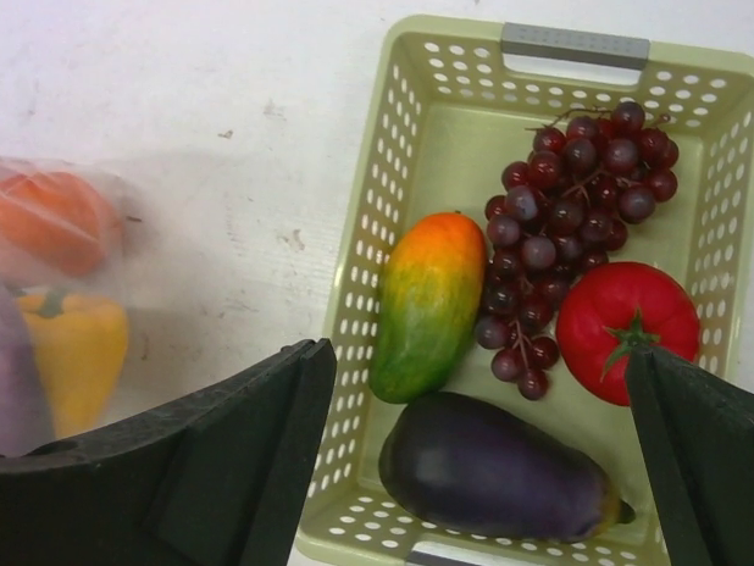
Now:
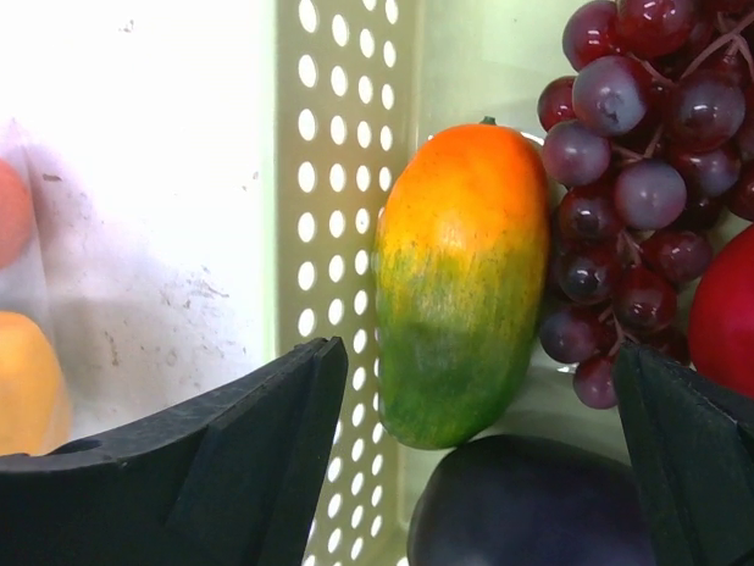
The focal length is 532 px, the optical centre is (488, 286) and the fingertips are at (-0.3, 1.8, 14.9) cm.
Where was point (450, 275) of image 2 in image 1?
[432, 284]
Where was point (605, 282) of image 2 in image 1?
[513, 300]
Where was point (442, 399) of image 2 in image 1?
[415, 359]
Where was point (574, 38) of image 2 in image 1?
[506, 175]
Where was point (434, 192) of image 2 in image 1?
[428, 240]
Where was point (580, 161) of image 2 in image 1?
[505, 233]
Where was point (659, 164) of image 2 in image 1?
[544, 238]
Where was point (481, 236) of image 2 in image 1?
[451, 265]
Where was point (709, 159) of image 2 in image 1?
[568, 239]
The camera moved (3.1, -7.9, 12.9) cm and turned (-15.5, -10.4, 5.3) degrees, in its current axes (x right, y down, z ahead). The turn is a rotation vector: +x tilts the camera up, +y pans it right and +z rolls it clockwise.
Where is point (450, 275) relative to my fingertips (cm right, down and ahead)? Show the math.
In image 1: (432, 284)
Lens distortion: small
Without the rotation = (432, 284) rotated by (15.5, 10.4, -5.3) degrees = (522, 137)
Parallax in y = 137 - 275 = -138 px
Pixels from centre = 137 - 286 = -149 px
Depth = (focal length * move down - pixels from centre * move ahead) / parallax = (532 * (-7.9) - (-149) * 12.9) / (-138) = (-4202.8 - (-1922.1)) / (-138) = -2280.7 / (-138) = 16.5 cm
Right of the camera = (x - centre x) * depth / focal length = (450 - 488) * 16.5 / 532 = -1.2 cm
Down from the camera = (y - centre y) * depth / focal length = (275 - 286) * 16.5 / 532 = -0.3 cm
From the fingertips = (right, down, depth) - fingertips = (-1.2, -0.3, 16.5) - (-0.3, 1.8, 14.9) = (-0.9, -2.1, 1.6) cm
Would the fingertips close on that exact spot? no
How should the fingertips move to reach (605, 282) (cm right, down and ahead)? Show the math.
In image 1: (513, 300)
Lens distortion: small
Without the rotation = (513, 300) rotated by (15.5, 10.4, -5.3) degrees = (609, 144)
Parallax in y = 144 - 282 = -138 px
Pixels from centre = 144 - 286 = -142 px
Depth = (focal length * move down - pixels from centre * move ahead) / parallax = (532 * (-7.9) - (-142) * 12.9) / (-138) = (-4202.8 - (-1831.8)) / (-138) = -2371 / (-138) = 17.2 cm
Right of the camera = (x - centre x) * depth / focal length = (605 - 488) * 17.2 / 532 = 3.8 cm
Down from the camera = (y - centre y) * depth / focal length = (282 - 286) * 17.2 / 532 = -0.1 cm
From the fingertips = (right, down, depth) - fingertips = (3.8, -0.1, 17.2) - (-0.3, 1.8, 14.9) = (4.1, -1.9, 2.3) cm
Would the fingertips close on that exact spot? no
